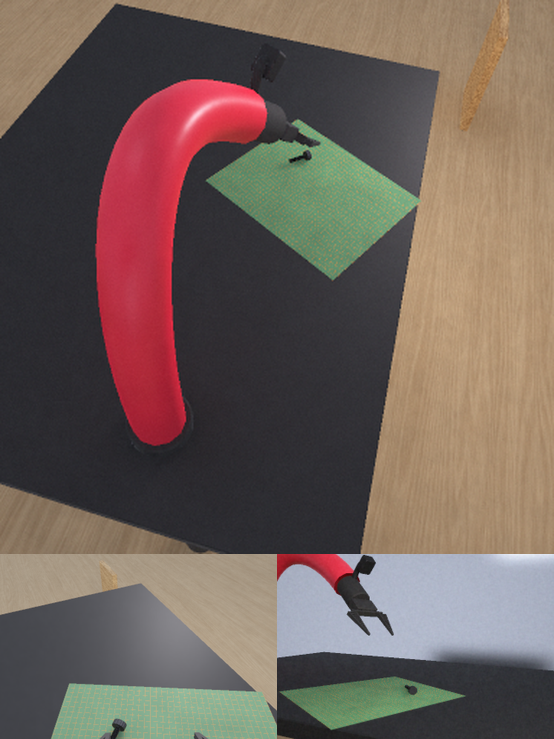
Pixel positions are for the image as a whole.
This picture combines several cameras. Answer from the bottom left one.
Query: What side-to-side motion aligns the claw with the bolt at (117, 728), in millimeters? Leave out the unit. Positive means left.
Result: +36
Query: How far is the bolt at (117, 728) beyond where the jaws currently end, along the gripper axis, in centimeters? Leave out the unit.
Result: 12.3
